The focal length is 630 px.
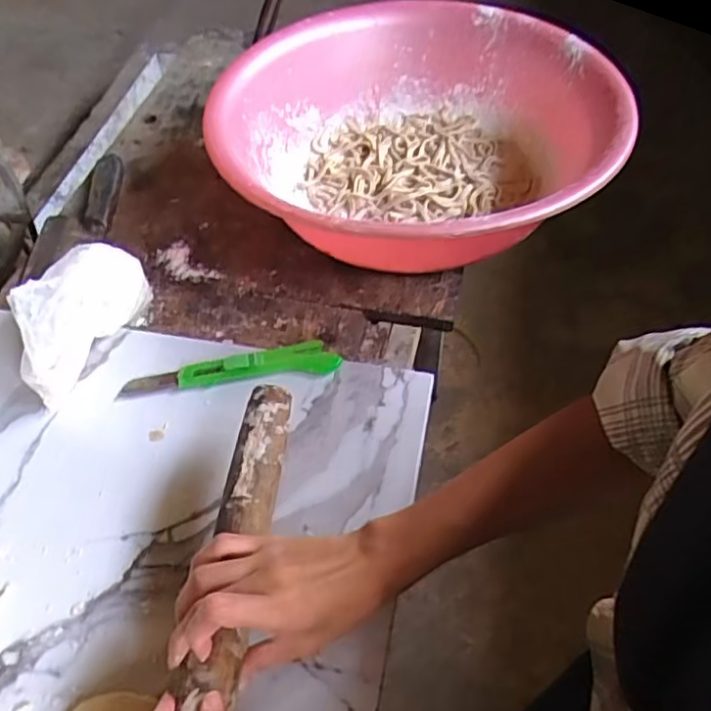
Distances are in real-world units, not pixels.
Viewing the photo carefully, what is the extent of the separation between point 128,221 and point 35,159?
1917 millimetres

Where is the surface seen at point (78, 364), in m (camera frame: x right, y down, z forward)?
(-0.259, 0.009, 0.587)

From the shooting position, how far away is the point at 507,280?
1653 millimetres

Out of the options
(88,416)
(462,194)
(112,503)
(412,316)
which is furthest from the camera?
(462,194)

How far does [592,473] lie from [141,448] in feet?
1.143

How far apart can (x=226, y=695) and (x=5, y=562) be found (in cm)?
21.3

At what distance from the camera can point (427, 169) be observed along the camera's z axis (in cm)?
70.8

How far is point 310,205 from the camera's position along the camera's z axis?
0.715m

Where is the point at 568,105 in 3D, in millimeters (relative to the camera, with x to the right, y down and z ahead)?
(228, -268, 673)

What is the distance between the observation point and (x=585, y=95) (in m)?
0.659

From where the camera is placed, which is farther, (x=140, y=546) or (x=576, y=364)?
(x=576, y=364)

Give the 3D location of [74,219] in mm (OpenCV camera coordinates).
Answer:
(-315, -152, 701)

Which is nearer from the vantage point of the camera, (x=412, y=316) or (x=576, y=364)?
(x=412, y=316)

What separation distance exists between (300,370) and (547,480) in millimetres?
241

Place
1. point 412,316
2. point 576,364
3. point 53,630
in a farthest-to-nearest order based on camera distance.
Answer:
point 576,364 > point 412,316 > point 53,630

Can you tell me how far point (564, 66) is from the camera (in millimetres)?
696

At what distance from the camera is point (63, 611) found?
0.446m

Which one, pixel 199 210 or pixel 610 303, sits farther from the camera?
pixel 610 303

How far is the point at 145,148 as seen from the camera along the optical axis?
2.655 ft

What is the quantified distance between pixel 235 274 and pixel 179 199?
0.149 meters

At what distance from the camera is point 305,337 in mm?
599

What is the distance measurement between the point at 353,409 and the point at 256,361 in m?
0.098

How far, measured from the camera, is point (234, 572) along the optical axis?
0.378 m
